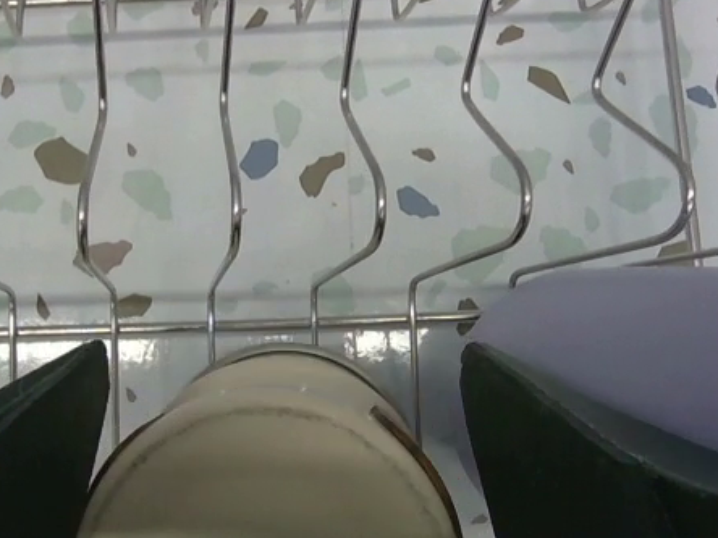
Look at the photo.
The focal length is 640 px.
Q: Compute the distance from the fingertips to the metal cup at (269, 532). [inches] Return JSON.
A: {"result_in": 2}
